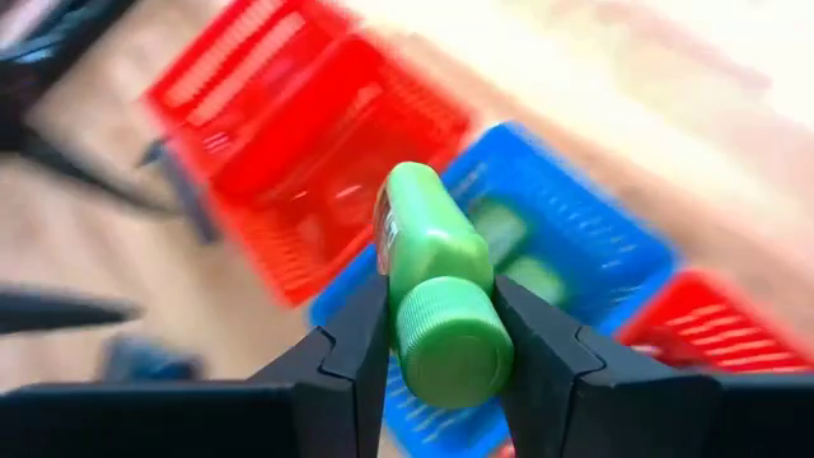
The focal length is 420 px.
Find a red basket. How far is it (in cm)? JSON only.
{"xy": [293, 110], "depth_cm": 28.2}
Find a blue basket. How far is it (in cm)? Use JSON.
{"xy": [612, 260], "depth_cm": 22.6}
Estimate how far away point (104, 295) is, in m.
0.35
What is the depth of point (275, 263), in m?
0.26
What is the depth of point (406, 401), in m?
0.22
